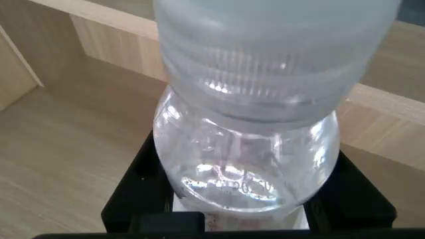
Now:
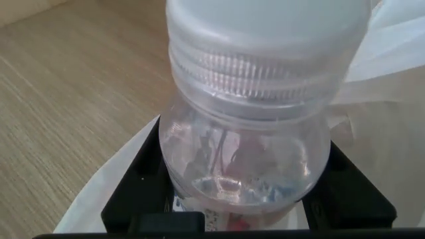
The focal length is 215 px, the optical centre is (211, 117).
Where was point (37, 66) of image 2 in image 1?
[21, 169]
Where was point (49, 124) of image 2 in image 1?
[48, 214]
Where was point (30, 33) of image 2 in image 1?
[3, 140]
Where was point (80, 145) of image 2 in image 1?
[77, 224]
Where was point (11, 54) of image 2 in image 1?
out of view
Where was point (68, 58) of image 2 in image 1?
[45, 156]
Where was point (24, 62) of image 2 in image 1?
[8, 168]
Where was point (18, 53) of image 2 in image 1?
[0, 161]
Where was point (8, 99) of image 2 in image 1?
[6, 203]
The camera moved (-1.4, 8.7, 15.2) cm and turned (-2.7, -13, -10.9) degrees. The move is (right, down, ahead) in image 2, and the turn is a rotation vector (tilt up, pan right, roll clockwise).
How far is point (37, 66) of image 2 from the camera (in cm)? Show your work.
Match in image 1: (21, 169)
Lens distortion: small
With the camera's turn undone = (21, 169) rotated by (2.7, 13, 10.9) degrees = (91, 125)
Parallax in y = 125 - 66 = 59 px
Pixels from centre = 125 - 117 = 8 px
Depth = (focal length * move down - pixels from centre * move ahead) / parallax = (215 * 8.7 - 8 * 15.2) / 59 = (1870.5 - 121.6) / 59 = 1748.9 / 59 = 29.6 cm
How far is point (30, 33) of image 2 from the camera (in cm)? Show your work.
Match in image 1: (3, 140)
Lens distortion: small
With the camera's turn undone = (3, 140) rotated by (2.7, 13, 10.9) degrees = (82, 98)
Parallax in y = 98 - 33 = 65 px
Pixels from centre = 98 - 117 = -19 px
Depth = (focal length * move down - pixels from centre * move ahead) / parallax = (215 * 8.7 - (-19) * 15.2) / 65 = (1870.5 - (-288.8)) / 65 = 2159.3 / 65 = 33.2 cm
